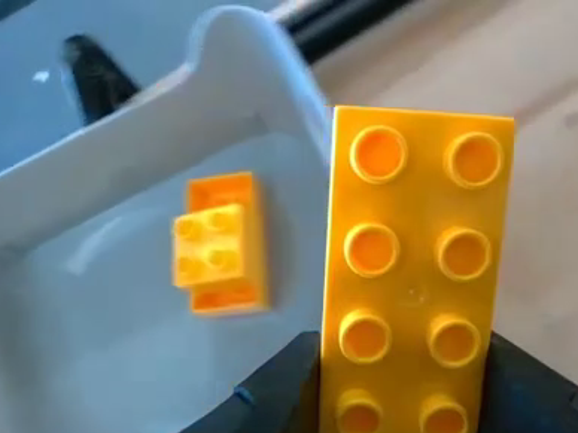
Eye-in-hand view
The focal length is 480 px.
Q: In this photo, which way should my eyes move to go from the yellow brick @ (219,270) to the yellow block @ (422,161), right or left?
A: Right.
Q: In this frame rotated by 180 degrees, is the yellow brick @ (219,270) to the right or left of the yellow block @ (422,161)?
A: Right.
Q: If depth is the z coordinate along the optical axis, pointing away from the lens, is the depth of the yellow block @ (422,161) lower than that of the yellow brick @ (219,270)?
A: Yes.
